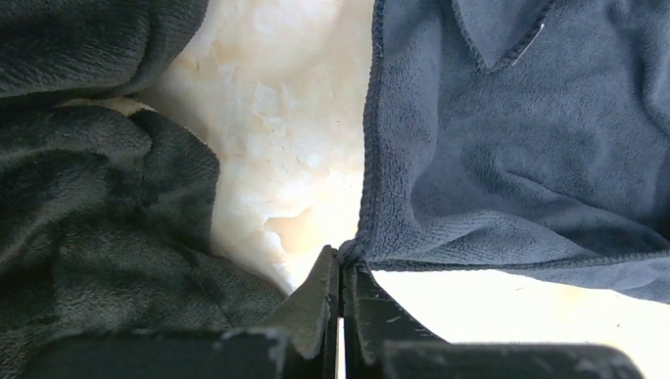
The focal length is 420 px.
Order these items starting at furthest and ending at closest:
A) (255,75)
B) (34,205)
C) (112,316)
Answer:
1. (255,75)
2. (112,316)
3. (34,205)

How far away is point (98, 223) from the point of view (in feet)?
0.585

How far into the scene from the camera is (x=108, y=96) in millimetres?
173

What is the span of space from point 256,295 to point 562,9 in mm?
231

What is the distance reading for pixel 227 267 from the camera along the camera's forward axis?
0.759ft

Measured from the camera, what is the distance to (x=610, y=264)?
0.234 m

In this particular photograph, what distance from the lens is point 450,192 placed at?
0.230m

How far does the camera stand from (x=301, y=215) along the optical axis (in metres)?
0.256

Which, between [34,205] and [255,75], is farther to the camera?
[255,75]

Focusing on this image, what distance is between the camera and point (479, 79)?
0.234 meters

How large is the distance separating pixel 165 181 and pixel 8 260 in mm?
69

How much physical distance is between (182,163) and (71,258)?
61mm

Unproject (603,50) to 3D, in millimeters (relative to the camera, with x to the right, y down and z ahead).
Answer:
(154, -80, 240)

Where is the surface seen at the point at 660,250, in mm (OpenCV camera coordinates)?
(198, 37, 249)

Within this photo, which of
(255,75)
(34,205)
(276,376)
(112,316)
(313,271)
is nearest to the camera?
(276,376)

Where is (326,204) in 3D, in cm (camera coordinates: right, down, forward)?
(-0.5, 0.9, 25.5)

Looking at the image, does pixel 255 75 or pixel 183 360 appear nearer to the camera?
pixel 183 360

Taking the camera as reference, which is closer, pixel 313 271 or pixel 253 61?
pixel 313 271

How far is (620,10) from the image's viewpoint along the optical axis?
9.16 inches

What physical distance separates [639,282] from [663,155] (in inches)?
3.12

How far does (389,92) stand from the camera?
0.177 meters

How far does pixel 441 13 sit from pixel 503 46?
0.125 feet

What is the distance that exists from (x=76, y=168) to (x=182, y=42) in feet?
0.233
